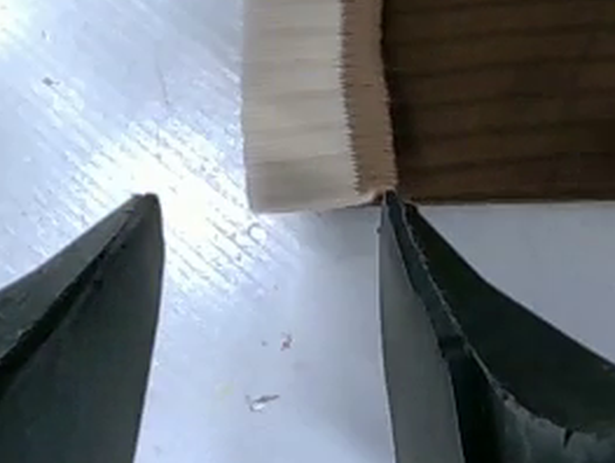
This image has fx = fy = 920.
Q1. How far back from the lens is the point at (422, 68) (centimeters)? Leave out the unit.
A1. 19.4

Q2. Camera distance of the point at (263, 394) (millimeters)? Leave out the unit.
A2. 211

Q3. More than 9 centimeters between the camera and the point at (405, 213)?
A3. yes

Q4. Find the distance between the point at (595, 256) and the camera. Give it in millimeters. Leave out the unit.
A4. 194

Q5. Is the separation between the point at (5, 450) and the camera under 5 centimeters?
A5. no

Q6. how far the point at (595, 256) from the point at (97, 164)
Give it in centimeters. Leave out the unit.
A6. 11.2

